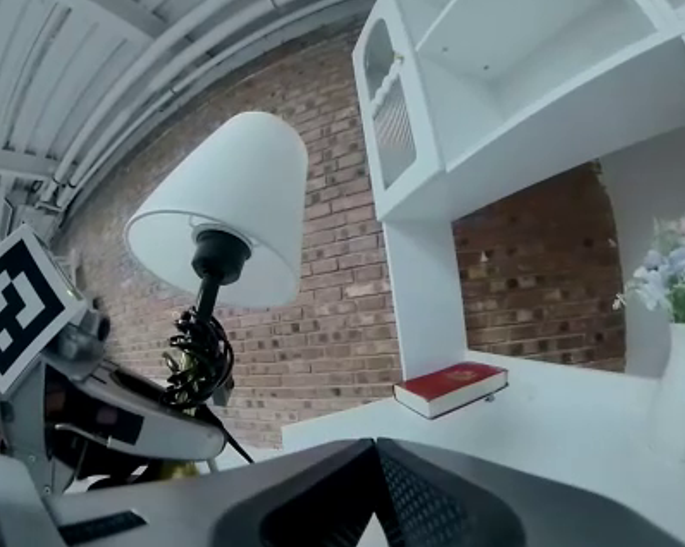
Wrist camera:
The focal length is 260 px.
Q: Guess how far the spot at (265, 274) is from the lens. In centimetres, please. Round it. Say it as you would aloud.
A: twenty-four centimetres
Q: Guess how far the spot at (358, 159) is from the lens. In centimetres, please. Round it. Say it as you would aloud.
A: one hundred three centimetres
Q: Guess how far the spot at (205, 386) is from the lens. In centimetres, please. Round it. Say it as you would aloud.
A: seventeen centimetres
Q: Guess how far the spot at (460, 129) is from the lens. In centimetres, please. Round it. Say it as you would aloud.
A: forty-eight centimetres
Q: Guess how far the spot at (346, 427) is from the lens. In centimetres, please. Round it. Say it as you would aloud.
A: fifty-four centimetres
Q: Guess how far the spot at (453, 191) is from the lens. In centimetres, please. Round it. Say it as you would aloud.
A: fifty-five centimetres
